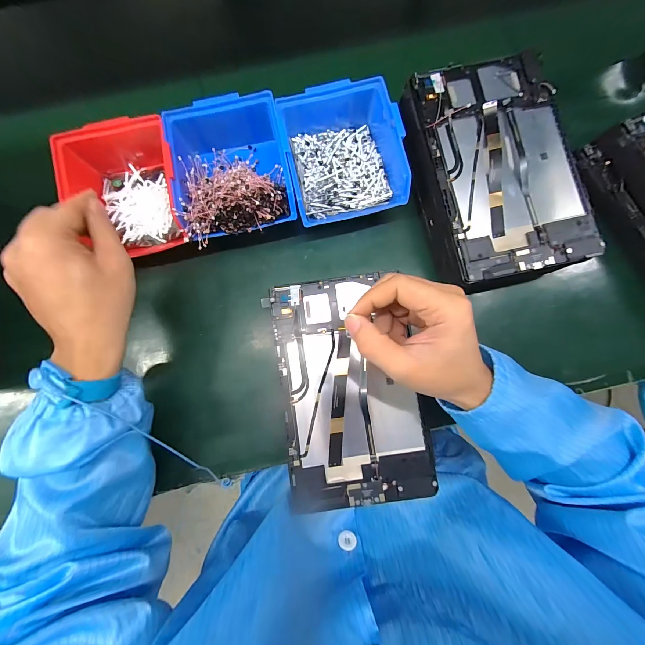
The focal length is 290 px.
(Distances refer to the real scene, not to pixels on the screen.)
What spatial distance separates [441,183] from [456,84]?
122 millimetres

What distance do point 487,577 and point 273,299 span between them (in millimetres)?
327

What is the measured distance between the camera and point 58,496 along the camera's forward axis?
22.9 centimetres

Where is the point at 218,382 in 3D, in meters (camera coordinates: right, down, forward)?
(-0.124, 0.072, 0.344)

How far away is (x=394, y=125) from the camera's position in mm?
309

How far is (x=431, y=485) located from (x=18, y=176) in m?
0.775

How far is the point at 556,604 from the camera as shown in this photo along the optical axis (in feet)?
0.690

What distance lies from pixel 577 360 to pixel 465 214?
0.216 m

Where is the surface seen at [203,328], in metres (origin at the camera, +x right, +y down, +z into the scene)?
(-0.146, 0.008, 0.355)

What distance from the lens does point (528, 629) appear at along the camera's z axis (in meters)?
0.212

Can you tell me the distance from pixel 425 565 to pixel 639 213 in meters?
0.450

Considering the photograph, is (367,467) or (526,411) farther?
(367,467)

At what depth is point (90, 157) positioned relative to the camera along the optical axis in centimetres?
34.3

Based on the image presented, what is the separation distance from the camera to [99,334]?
23.5cm

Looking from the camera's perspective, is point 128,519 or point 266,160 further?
point 266,160

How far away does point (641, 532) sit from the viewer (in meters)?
0.219

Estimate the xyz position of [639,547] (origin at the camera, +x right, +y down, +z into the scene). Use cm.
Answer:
(23.4, 16.6, 21.3)

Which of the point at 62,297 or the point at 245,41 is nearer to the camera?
the point at 62,297

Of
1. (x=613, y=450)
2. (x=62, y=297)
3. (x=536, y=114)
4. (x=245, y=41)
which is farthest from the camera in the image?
(x=245, y=41)

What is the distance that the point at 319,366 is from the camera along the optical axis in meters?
0.318

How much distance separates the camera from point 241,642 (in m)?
0.211

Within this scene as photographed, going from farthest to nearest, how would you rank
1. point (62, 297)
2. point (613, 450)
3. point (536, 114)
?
point (536, 114), point (613, 450), point (62, 297)

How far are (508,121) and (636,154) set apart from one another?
14.8 cm
